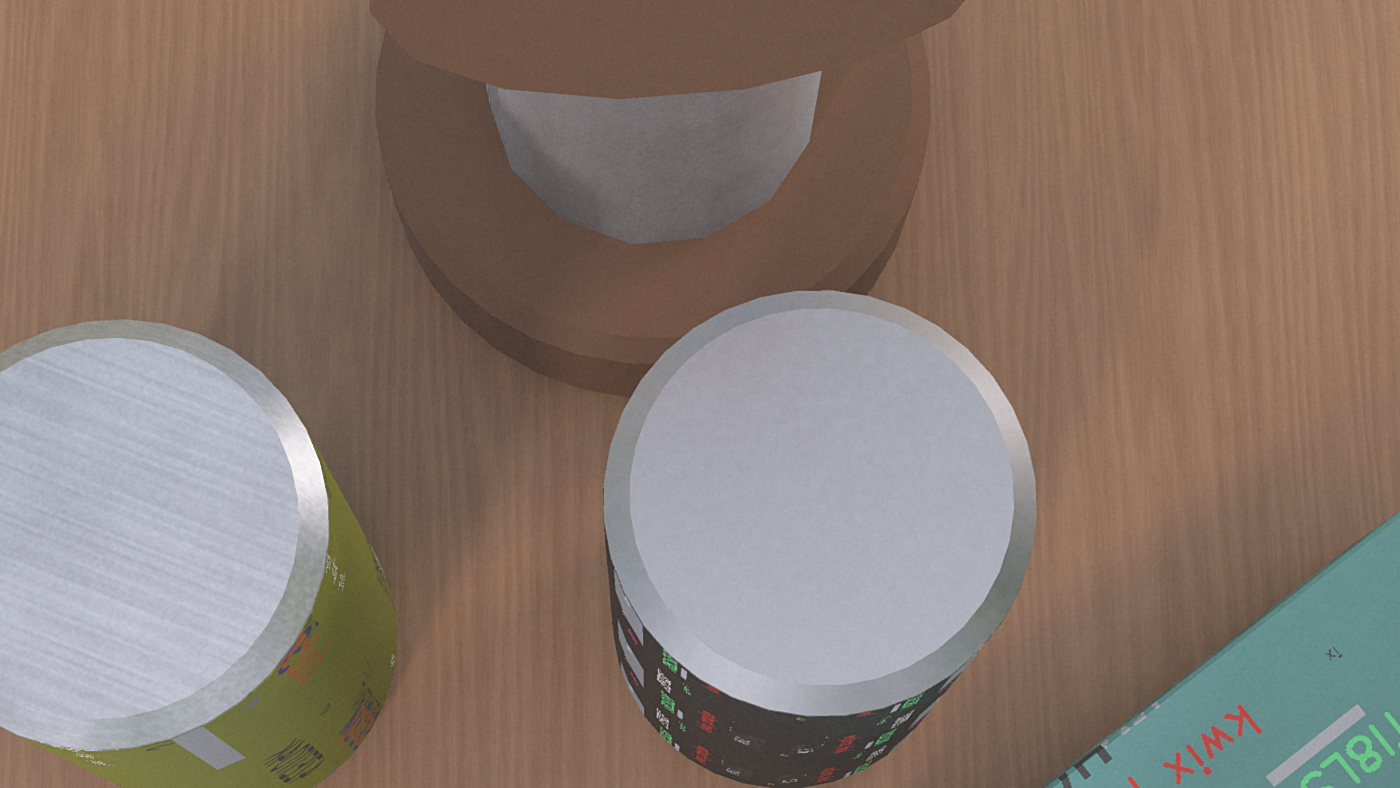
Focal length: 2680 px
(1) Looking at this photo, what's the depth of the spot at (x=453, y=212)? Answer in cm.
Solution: 50.4 centimeters
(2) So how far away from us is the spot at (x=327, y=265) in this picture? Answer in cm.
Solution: 53.8 centimeters
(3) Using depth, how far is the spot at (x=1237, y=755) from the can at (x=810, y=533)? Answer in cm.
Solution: 11.2 centimeters
